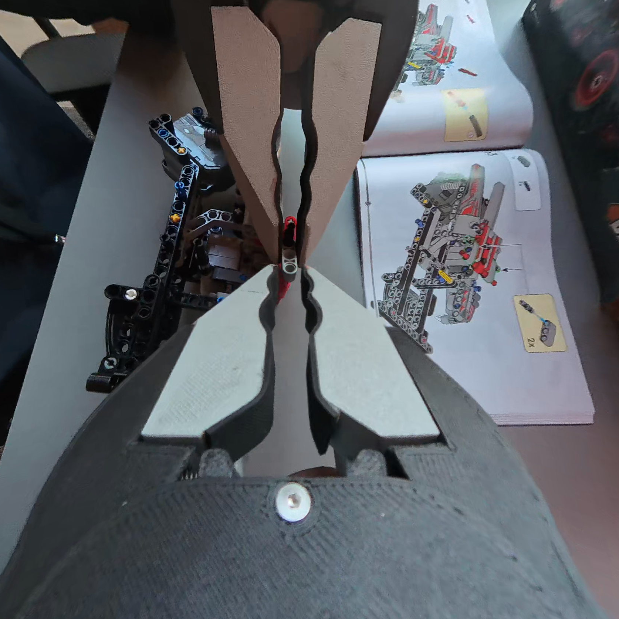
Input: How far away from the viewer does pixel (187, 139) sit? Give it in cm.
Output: approx. 17.2 cm
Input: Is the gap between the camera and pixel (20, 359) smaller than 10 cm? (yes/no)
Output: no
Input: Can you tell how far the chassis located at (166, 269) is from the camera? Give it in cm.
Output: approx. 15.2 cm
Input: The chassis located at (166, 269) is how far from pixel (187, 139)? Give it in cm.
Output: approx. 8.4 cm
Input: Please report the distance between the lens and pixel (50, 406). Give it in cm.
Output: approx. 19.1 cm
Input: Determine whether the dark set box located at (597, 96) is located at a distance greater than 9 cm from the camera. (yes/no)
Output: yes
